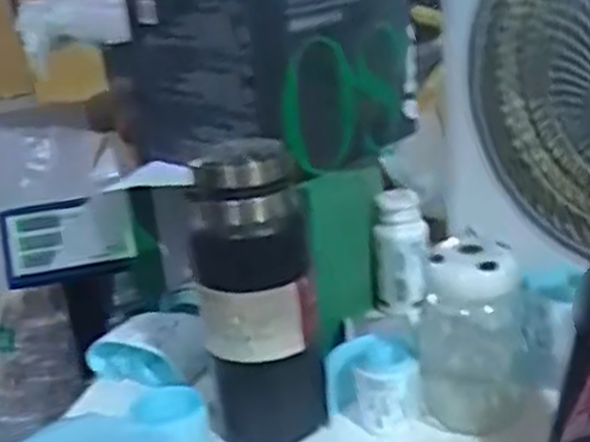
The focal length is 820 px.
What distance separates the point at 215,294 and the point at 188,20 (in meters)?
0.211

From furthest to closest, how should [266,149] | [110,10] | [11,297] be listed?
[11,297], [110,10], [266,149]

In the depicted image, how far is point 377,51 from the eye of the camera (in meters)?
0.646

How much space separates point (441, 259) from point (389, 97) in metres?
0.179

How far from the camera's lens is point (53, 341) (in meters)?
1.712

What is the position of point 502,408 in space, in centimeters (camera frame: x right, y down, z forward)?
(14.5, 13.1, 56.7)

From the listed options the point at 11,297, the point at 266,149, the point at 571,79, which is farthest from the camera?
the point at 11,297

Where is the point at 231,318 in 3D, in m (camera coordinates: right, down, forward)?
(-0.042, 0.065, 0.555)

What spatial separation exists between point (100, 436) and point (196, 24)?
303mm

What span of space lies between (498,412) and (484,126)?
0.279 meters

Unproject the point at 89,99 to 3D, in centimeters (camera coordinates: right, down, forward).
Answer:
(-41.9, -24.9, 171.2)

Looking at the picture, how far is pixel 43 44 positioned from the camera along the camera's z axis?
4.978 feet

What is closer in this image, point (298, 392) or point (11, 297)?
point (298, 392)

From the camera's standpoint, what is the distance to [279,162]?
53.4 centimetres

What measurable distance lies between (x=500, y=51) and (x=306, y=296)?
0.961ft

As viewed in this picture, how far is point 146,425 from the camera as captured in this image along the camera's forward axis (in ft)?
1.826

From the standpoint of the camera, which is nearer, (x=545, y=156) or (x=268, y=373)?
(x=268, y=373)

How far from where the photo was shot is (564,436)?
486 millimetres

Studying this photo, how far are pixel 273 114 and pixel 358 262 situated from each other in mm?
190

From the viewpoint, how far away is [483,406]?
0.586 m

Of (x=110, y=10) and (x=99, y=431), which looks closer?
(x=99, y=431)

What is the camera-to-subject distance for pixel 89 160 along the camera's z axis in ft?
5.283

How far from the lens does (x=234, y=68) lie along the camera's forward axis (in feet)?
1.936
